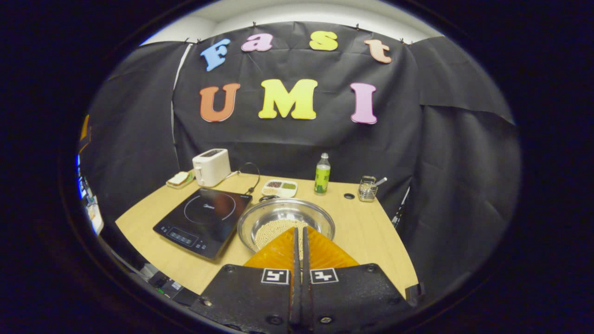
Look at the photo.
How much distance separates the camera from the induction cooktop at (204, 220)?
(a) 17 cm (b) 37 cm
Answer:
b
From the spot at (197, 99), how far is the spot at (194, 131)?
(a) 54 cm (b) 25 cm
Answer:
b
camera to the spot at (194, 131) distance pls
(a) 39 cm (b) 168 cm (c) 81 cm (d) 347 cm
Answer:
c
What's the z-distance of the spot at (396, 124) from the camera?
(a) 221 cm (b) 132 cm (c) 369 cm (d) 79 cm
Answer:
d
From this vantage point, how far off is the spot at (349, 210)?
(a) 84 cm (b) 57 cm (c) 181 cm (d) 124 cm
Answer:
b
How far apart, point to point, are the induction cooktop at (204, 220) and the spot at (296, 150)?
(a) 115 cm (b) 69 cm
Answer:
b
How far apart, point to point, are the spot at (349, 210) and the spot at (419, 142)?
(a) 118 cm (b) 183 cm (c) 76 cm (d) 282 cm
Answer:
c
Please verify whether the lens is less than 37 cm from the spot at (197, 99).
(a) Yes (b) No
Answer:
b
